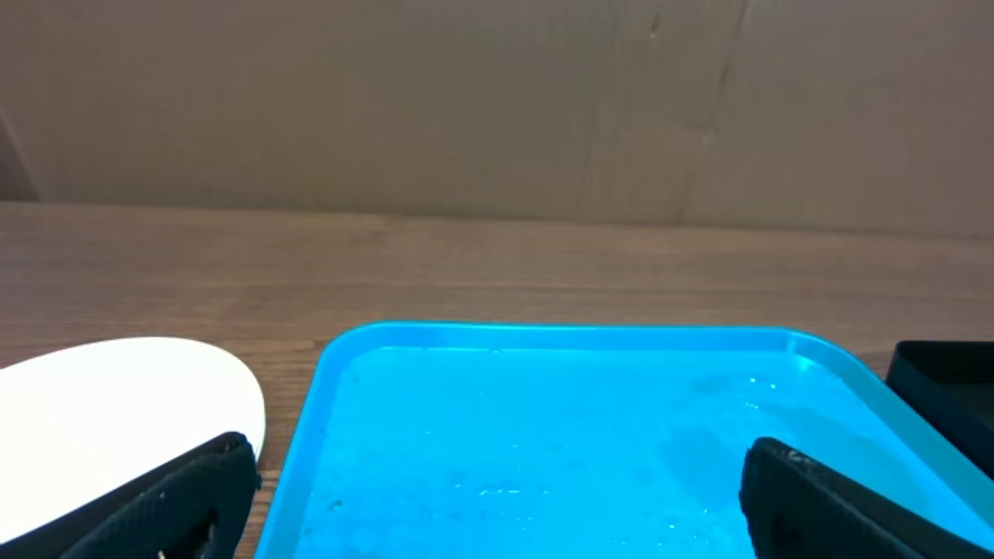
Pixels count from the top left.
How far off are the gripper fingertips from the tray located at <502, 441>?
0.221 m

